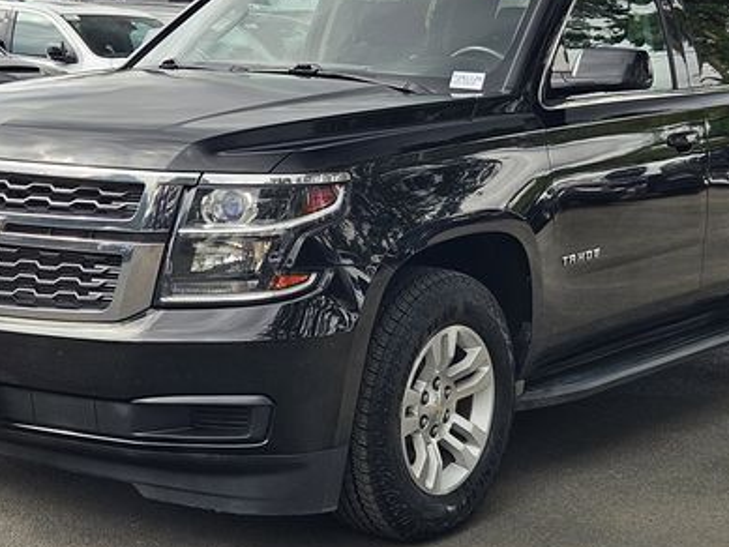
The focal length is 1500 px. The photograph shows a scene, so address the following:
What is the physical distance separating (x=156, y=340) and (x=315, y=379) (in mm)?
451

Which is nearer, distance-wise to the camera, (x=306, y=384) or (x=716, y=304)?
(x=306, y=384)

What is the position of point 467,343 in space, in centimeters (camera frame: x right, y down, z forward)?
(32, 22, 468)

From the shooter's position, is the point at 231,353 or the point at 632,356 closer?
the point at 231,353

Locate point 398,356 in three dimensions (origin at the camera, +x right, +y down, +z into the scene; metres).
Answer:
(0.10, 0.24, 4.36)

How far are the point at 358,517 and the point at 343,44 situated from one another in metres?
1.86

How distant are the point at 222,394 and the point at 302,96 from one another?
1.17 m

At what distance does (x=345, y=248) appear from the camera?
13.8 feet

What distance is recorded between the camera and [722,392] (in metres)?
6.82

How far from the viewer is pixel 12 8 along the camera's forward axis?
15.4m

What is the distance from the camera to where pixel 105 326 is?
13.5 feet

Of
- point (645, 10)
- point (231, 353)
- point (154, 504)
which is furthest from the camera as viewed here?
point (645, 10)

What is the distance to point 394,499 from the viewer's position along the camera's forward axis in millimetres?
4437

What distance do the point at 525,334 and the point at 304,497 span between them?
1162 millimetres

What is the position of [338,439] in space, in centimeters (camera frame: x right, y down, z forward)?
(-7, 47, 425)

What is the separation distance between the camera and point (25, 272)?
168 inches

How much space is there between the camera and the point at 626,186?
17.6 ft

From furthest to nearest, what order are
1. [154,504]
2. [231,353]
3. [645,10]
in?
[645,10] > [154,504] > [231,353]

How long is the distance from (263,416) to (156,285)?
465 mm

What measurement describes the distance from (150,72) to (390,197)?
5.32 feet

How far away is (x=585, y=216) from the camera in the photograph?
5.15 m

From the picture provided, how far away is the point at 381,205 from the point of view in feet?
14.2
